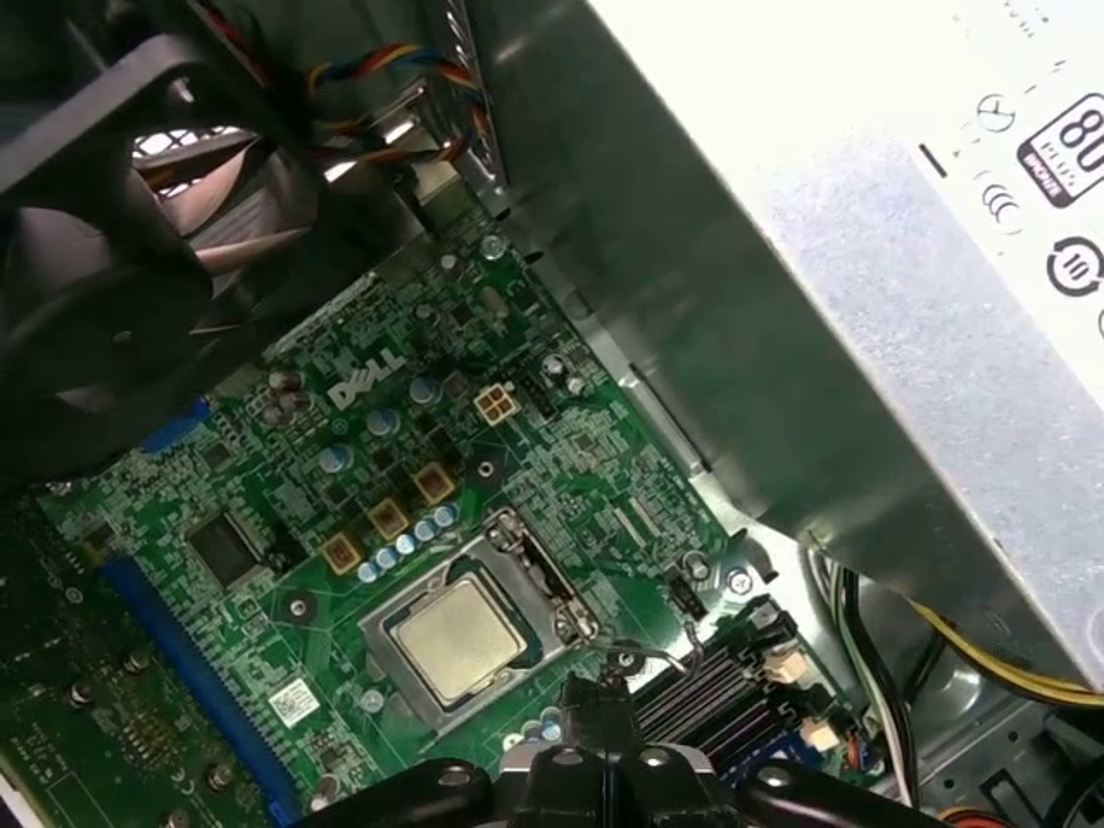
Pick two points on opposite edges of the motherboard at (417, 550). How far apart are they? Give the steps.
True span ≈ 16.3 cm
Edge pixels: (204, 711), (624, 395)
Span in the image = √((624 - 204)² + (711 - 395)²) = 526 px
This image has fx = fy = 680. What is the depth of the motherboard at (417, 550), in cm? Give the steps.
Depth = focal length × true span / span in the image = 680 × 16.3 / 526 = 21.1 cm
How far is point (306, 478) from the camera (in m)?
0.219
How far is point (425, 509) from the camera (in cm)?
21.7
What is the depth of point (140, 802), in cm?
16.8
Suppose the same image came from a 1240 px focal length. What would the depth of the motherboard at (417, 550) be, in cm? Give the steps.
Depth = focal length × true span / span in the image = 1240 × 16.3 / 526 = 38.4 cm
